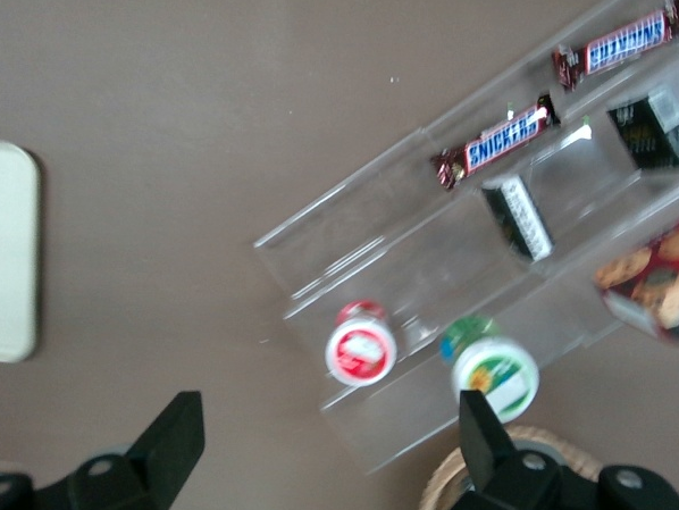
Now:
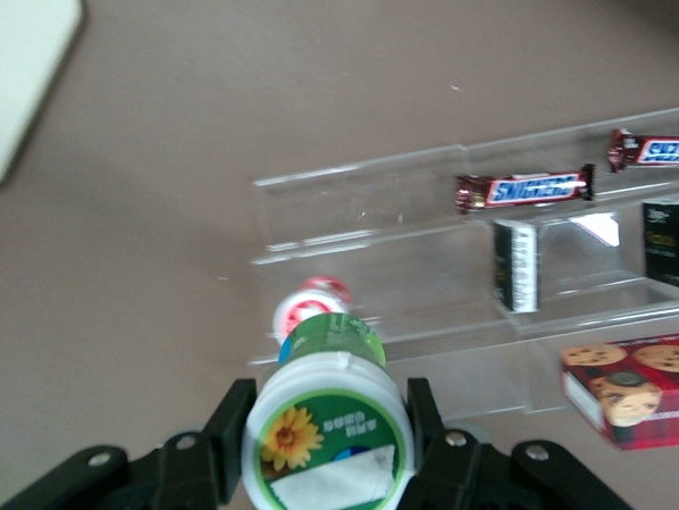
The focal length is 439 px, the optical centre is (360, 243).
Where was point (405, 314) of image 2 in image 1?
[440, 300]
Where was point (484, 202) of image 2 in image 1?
[464, 171]
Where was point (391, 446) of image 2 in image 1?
moved
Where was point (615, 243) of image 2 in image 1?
[599, 154]
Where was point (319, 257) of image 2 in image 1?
[343, 284]
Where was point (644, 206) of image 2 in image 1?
[609, 113]
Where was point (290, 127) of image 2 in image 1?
[262, 183]
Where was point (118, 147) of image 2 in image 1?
[121, 267]
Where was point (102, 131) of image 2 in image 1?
[101, 260]
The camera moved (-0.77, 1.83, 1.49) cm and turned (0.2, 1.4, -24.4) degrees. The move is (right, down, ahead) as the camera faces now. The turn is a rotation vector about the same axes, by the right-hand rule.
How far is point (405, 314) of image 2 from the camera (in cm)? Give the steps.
In image 1: (440, 300)
Lens distortion: small
Without the rotation = (440, 300) rotated by (-0.2, -1.4, 24.4) degrees = (398, 327)
Parallax in y = 327 - 314 = 13 px
Pixels from centre = 327 - 243 = 84 px
Depth = (focal length · move down - pixels from centre · move ahead) / parallax = (439 · 1.83 - 84 · 1.49) / 13 = (803.37 - 125.16) / 13 = 678.21 / 13 = 52.2 cm
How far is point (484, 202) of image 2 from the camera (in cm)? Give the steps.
In image 1: (464, 171)
Lens distortion: small
Without the rotation = (464, 171) rotated by (-0.2, -1.4, 24.4) degrees = (473, 220)
Parallax in y = 220 - 202 = 18 px
Pixels from centre = 220 - 243 = -23 px
Depth = (focal length · move down - pixels from centre · move ahead) / parallax = (439 · 1.83 - (-23) · 1.49) / 18 = (803.37 - (-34.27)) / 18 = 837.64 / 18 = 46.5 cm
